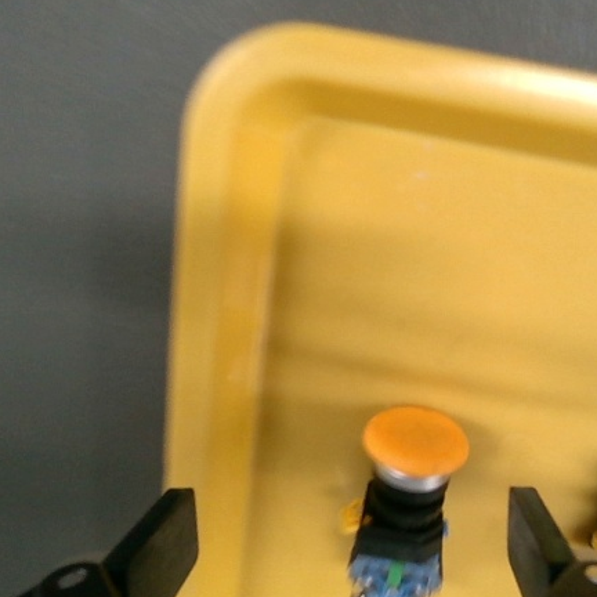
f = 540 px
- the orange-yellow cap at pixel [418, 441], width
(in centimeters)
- 3.8 centimeters
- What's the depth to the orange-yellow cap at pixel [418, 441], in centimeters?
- 19.1 centimeters
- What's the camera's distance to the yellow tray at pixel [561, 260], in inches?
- 7.6 inches
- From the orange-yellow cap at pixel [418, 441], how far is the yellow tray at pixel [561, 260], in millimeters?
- 83 millimeters
